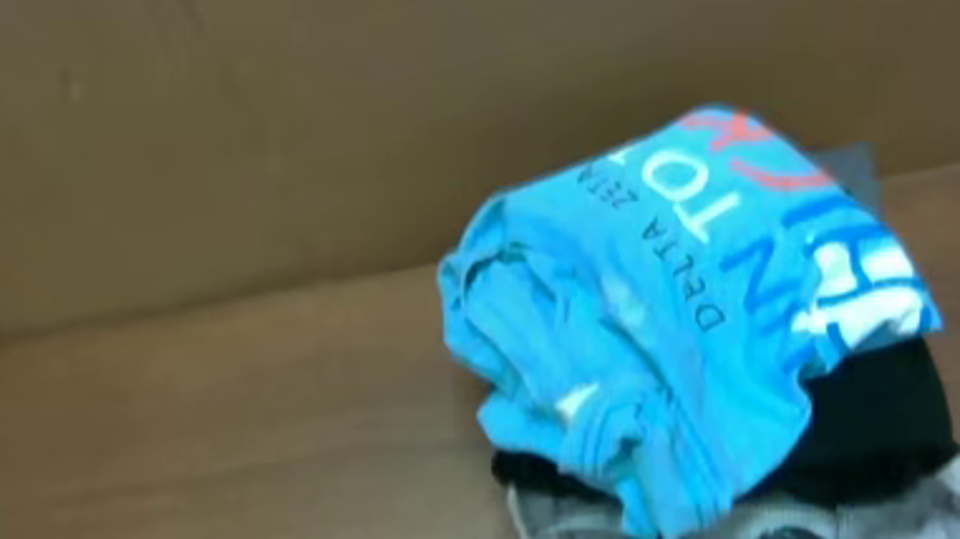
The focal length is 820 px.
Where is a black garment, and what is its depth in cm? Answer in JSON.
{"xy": [878, 444], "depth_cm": 39.5}
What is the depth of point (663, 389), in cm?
41.9
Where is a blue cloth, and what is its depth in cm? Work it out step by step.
Pixel: (668, 280)
Edge pixels: (501, 447), (820, 172)
Apparent span = √((820 - 501)² + (447 - 172)²) = 421 px
Physical span ≈ 23.5 cm
Distance = focal length · physical span / apparent span = 820 · 23.5 / 421 = 45.8 cm
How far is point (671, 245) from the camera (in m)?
0.460
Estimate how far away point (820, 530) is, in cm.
44.4
